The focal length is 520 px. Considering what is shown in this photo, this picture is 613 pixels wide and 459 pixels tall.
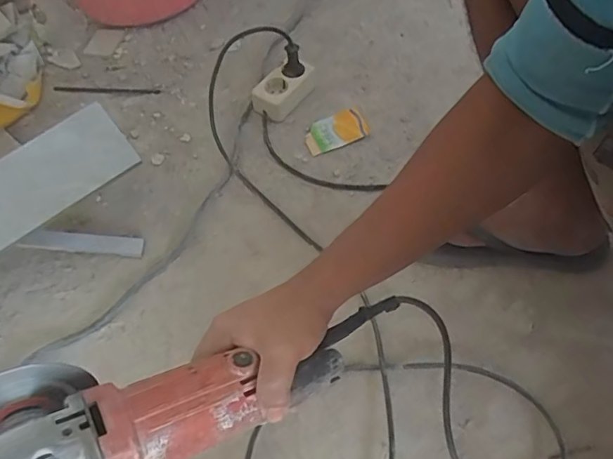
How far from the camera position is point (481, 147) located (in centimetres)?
37.9

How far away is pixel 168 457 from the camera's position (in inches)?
13.72

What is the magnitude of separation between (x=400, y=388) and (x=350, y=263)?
256 mm

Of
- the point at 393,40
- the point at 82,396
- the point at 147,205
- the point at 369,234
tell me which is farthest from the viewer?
the point at 393,40

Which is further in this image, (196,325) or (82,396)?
(196,325)

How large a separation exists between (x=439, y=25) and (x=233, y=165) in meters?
0.437

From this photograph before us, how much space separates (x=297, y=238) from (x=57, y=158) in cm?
32.4

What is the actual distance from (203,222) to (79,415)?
16.23 inches

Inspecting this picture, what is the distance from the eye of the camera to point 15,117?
840 mm

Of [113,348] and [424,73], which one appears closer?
[113,348]

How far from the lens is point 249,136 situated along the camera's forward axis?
793mm

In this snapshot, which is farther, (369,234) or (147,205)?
(147,205)

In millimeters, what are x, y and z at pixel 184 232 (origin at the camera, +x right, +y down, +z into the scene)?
(-170, 4, 718)

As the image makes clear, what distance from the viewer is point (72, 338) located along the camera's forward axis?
2.107ft

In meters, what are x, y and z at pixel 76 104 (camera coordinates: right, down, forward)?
(-0.385, -0.210, 0.867)

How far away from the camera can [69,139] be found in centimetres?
66.2

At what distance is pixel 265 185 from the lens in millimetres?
745

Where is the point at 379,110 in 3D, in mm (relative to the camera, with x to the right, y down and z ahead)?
(115, -188, 815)

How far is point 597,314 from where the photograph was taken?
0.620 meters

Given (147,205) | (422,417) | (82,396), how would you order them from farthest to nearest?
1. (147,205)
2. (422,417)
3. (82,396)

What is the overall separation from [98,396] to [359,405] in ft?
1.050

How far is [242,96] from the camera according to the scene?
85.6cm

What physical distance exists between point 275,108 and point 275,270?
27.1 centimetres
